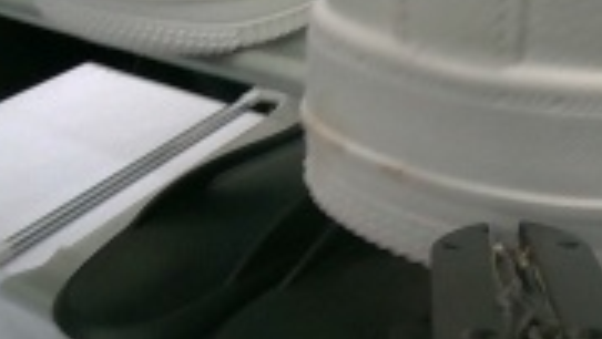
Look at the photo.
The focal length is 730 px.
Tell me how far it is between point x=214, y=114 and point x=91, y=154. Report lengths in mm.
94 millimetres

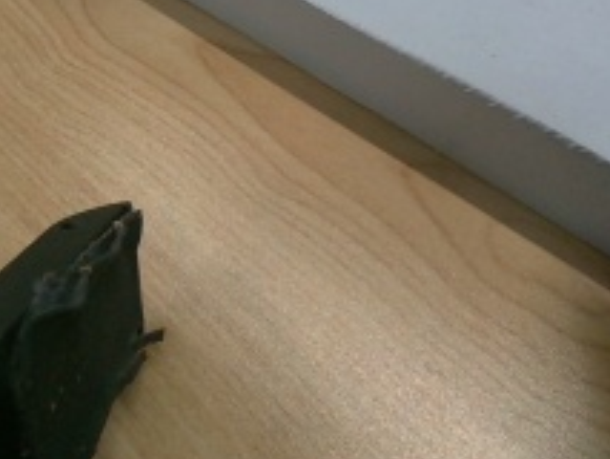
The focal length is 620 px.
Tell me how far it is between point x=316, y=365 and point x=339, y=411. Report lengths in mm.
8 millimetres

